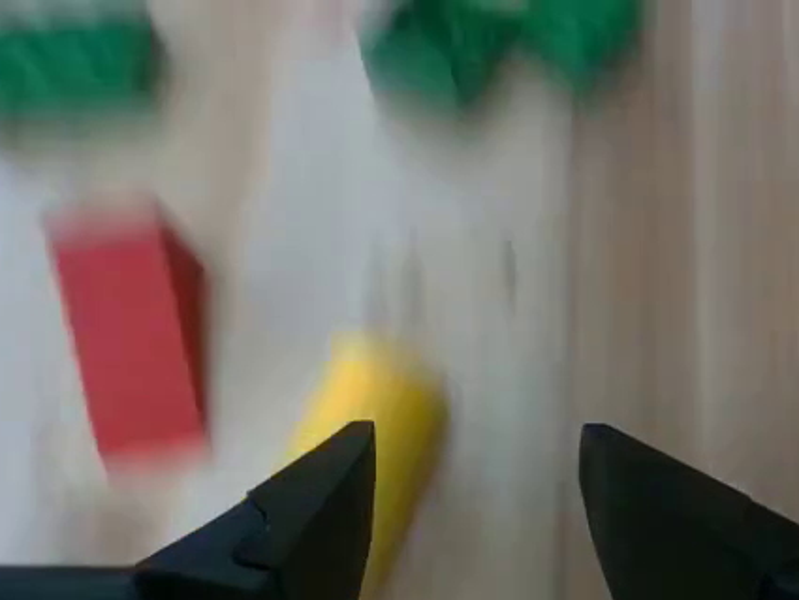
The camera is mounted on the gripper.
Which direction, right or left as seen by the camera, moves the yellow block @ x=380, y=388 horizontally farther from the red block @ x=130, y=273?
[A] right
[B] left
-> A
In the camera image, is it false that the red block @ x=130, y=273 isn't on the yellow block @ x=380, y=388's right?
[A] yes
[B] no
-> B
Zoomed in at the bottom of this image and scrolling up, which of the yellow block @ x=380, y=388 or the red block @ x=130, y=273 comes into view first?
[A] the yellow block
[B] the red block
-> A
